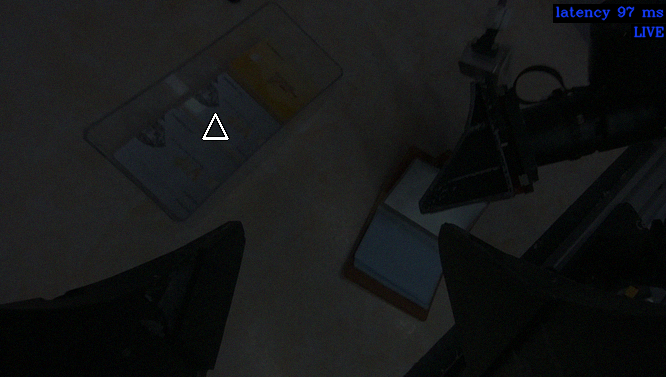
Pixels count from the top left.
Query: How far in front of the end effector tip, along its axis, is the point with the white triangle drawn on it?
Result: 16.9 centimeters
